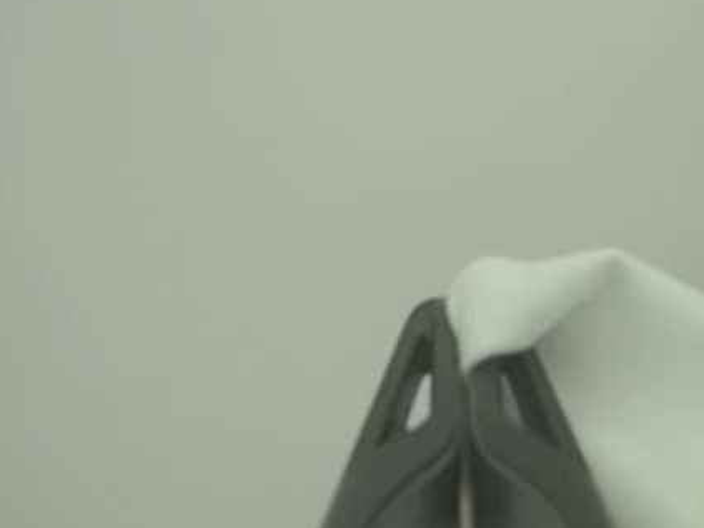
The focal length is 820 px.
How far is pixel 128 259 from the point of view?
21.79 inches

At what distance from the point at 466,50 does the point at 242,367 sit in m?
0.315

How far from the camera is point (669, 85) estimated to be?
0.768 m

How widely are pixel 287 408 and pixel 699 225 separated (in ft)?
1.506

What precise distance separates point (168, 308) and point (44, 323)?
75 mm

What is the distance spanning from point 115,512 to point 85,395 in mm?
77

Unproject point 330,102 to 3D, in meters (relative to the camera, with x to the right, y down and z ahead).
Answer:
(-0.015, -0.119, 0.606)

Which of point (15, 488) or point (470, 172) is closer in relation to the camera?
point (15, 488)

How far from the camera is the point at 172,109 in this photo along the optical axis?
22.04 inches

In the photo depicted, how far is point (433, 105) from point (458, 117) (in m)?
0.029

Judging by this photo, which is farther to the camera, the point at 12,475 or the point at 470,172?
the point at 470,172

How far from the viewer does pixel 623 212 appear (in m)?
0.759

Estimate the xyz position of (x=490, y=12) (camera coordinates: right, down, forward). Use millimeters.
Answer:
(120, -218, 687)

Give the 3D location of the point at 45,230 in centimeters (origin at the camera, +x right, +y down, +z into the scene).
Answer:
(-18.5, -2.1, 53.4)

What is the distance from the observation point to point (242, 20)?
1.886ft

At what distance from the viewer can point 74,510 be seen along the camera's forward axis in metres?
0.544

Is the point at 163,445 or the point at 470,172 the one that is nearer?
the point at 163,445

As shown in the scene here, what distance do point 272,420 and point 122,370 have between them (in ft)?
0.359

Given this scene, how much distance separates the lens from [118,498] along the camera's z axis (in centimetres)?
55.5

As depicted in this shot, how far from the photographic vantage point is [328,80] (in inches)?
23.81

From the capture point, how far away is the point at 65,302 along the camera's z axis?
0.540 m
